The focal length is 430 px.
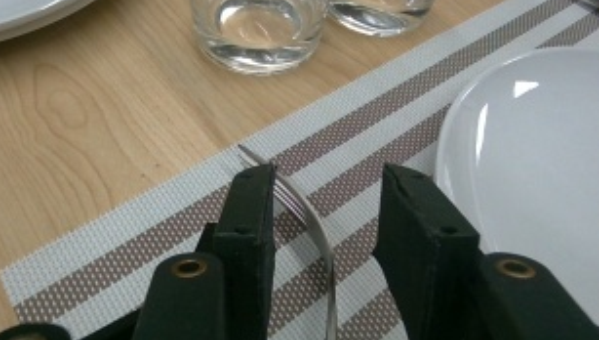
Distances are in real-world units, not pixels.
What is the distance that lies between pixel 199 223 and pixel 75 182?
5.1cm

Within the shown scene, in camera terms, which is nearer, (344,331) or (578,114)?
(344,331)

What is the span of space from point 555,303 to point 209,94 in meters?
0.161

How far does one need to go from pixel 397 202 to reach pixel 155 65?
0.151 meters

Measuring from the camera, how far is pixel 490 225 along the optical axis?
0.539 feet

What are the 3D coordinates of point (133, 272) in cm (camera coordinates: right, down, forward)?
(-5.7, 3.5, 14.3)

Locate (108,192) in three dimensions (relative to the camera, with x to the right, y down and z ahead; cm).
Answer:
(-7.3, 0.9, 15.9)

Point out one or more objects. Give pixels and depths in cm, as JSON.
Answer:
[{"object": "striped placemat", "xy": [172, 221], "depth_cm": 15.5}, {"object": "fork", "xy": [319, 239], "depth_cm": 15.7}]

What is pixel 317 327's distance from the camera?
0.139 m

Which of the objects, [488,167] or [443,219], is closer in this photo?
[443,219]

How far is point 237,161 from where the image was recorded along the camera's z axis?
0.173 metres

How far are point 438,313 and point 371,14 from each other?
0.179 m

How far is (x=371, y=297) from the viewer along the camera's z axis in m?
0.147

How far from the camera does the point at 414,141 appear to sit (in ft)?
0.623

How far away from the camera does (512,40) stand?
24.0 cm

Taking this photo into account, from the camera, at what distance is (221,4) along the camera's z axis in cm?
17.4

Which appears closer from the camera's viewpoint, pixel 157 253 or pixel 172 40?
pixel 157 253

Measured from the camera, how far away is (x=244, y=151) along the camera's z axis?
176mm
